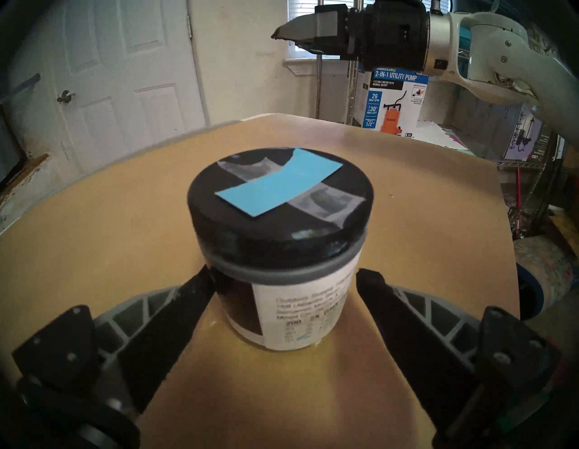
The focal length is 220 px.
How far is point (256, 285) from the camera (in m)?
0.071
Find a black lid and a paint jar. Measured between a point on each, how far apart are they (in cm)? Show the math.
Black lid: at (284, 237), depth ≈ 5.7 cm
Paint jar: at (282, 265), depth ≈ 6.3 cm
Gap in the image plane ≈ 0.9 cm
Depth gap = 6.3 - 5.7 = 0.6 cm
Straight-line distance = √(gap in the image plane² + depth gap²) = √(0.9² + 0.6²) = 1.1 cm
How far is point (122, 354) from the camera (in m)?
0.052
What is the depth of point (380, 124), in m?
0.695
